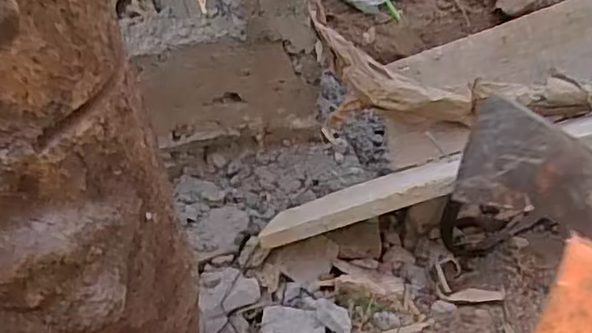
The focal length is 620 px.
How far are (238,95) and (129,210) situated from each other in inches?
18.98

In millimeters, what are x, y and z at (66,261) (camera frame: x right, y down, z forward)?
(-130, 54, 355)

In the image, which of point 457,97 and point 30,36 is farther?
point 457,97

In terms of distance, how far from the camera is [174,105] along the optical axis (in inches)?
33.97

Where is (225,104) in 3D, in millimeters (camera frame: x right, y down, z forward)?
(-100, -89, 881)

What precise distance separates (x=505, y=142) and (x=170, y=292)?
0.366 metres

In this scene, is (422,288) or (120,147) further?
(422,288)

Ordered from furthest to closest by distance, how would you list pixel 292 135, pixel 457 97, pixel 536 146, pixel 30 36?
pixel 292 135
pixel 457 97
pixel 30 36
pixel 536 146

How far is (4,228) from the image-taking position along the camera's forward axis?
1.114 ft

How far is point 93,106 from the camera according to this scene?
373mm

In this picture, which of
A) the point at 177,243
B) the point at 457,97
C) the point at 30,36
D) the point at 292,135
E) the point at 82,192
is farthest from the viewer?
the point at 292,135

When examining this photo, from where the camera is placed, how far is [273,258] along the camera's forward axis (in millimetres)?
812

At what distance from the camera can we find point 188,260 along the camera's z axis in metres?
0.563

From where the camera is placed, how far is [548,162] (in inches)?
9.00

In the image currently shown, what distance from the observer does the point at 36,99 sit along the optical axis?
0.337 m

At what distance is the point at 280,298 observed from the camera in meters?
0.769

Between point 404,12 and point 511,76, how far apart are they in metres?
0.552

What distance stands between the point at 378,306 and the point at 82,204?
0.483m

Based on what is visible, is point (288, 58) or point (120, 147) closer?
point (120, 147)

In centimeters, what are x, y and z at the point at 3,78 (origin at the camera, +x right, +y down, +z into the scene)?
(-14.9, -4.5, 32.0)

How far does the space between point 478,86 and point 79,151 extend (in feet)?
2.088

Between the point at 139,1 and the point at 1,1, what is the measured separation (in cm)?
106.9

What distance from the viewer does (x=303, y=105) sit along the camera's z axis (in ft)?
2.988
